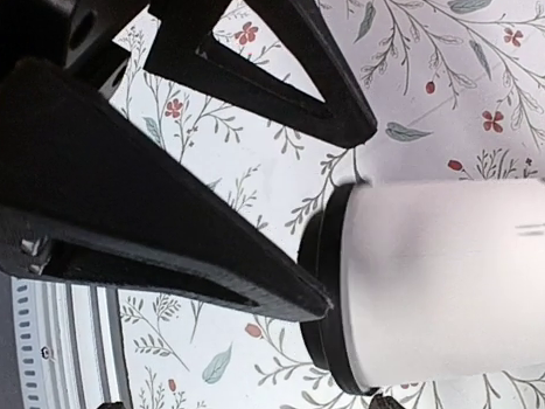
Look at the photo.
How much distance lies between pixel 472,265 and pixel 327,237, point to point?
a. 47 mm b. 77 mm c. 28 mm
a
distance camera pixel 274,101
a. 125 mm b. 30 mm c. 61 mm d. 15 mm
a
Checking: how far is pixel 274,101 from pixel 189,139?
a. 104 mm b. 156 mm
b
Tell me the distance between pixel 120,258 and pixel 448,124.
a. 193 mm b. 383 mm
a
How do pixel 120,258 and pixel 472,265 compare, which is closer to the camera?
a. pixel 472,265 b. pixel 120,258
b
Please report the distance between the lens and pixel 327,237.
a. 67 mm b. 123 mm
b
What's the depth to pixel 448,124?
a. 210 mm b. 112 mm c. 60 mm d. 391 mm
a
